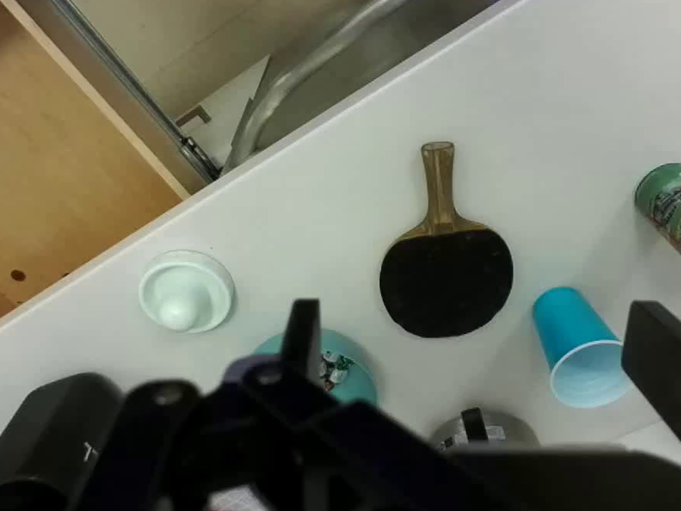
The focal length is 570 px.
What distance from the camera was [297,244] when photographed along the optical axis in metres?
0.64

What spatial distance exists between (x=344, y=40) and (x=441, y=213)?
0.681 feet

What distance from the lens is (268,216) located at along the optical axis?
61.5 cm

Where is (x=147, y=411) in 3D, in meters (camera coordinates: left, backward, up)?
(0.035, -0.104, -0.028)

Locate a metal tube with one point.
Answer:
(321, 56)

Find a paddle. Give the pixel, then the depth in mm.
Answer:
(447, 284), 653 mm

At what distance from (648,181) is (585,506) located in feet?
1.97

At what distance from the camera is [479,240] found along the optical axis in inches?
24.47

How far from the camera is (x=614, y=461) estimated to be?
9.2 centimetres

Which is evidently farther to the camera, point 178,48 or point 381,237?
point 178,48

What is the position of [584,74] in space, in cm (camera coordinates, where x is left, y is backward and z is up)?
(-23.5, -53.7, 17.5)

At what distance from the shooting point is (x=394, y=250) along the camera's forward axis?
628mm

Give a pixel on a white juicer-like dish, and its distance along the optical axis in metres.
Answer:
(186, 290), 0.619 metres

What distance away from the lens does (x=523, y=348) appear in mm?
730

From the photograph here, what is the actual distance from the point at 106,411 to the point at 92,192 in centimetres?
29.3

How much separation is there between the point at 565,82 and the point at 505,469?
53.0cm

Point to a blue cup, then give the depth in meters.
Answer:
[572, 329], 0.611 meters

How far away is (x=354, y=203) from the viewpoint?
609 mm

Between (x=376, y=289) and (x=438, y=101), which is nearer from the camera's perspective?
(x=438, y=101)

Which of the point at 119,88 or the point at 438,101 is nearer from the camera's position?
the point at 438,101

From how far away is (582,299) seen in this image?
661 mm
